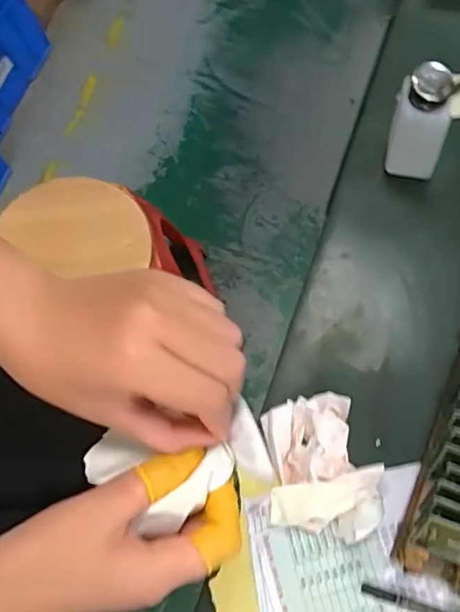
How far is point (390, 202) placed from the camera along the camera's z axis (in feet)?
1.94

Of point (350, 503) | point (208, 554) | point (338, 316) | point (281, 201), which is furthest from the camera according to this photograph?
point (281, 201)

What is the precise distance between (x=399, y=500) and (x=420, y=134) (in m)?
0.37

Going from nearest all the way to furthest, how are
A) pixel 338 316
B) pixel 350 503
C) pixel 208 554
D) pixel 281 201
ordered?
pixel 208 554 → pixel 350 503 → pixel 338 316 → pixel 281 201

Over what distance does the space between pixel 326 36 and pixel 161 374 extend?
1612mm

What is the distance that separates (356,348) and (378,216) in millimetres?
167

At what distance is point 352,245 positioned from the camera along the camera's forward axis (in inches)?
23.06

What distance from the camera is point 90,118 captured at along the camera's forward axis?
160.3 cm

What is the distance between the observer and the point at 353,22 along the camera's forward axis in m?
1.58

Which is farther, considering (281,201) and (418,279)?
(281,201)

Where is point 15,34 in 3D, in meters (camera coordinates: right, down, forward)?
(-0.533, -0.698, 1.505)

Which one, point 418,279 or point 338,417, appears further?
point 418,279

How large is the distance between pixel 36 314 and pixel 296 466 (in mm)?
322

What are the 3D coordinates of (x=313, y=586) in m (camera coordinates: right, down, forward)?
(0.083, 0.268, 0.471)

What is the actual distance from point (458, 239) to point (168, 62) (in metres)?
1.30

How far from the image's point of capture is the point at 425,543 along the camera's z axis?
396 millimetres

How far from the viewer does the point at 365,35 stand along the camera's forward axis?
5.074 ft

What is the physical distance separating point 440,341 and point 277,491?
238mm

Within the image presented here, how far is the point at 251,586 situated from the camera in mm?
483

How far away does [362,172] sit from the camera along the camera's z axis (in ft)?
1.96

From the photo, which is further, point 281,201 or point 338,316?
point 281,201

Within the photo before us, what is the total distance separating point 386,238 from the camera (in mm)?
585

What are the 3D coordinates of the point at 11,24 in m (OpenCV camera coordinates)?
(-0.535, -0.714, 1.483)
